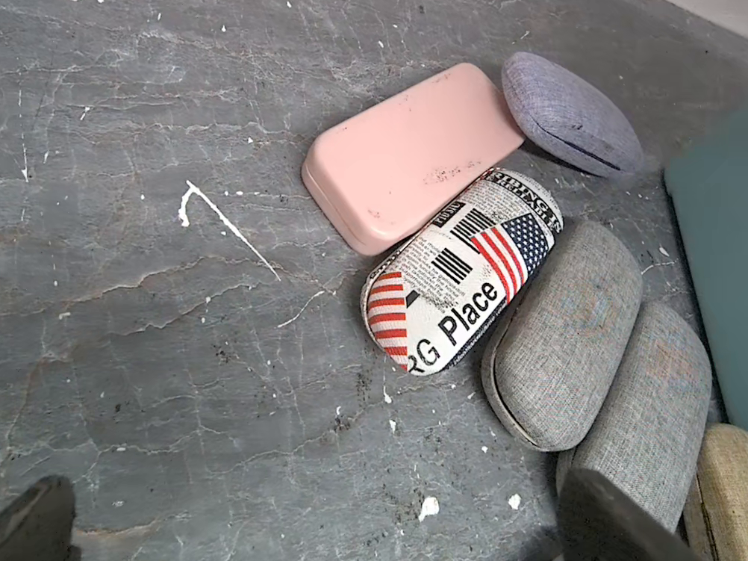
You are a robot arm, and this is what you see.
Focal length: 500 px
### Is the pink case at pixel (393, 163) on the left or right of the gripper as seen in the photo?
Right

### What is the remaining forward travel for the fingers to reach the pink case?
~8.3 inches

